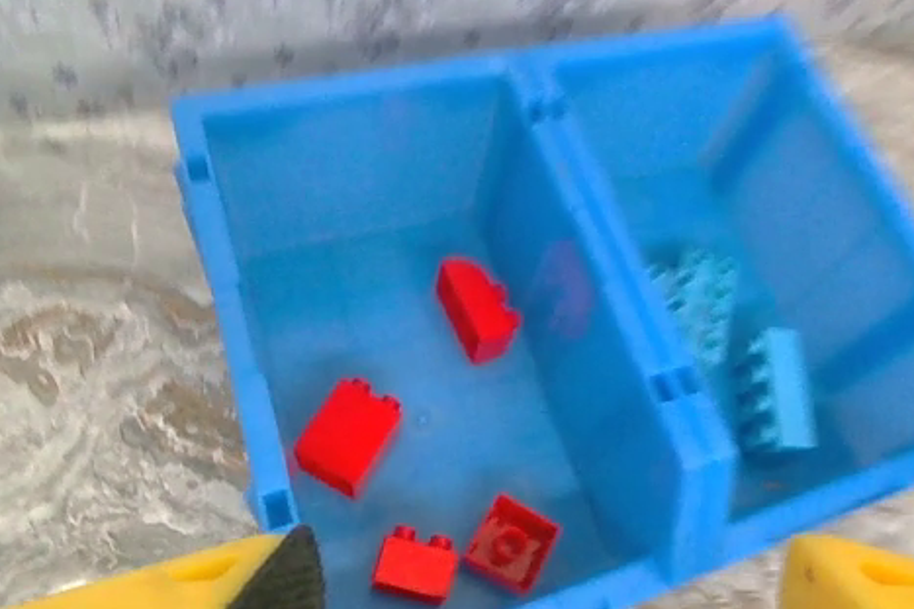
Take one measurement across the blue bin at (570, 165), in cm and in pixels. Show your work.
Actual size: about 24.0 cm
Edges: (504, 54), (676, 585)
Size in the image = sqrt((676 - 504)^2 + (585 - 54)^2) = 558 px
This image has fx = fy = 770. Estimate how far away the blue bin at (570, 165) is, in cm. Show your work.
Distance from the camera = focal length * actual size / size in the image = 770 * 24.0 / 558 = 33.1 cm
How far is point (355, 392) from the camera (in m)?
0.343
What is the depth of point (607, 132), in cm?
41.8
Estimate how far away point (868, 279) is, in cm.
37.8
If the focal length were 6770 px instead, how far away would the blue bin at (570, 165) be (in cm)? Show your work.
Distance from the camera = focal length * actual size / size in the image = 6770 * 24.0 / 558 = 291.2 cm
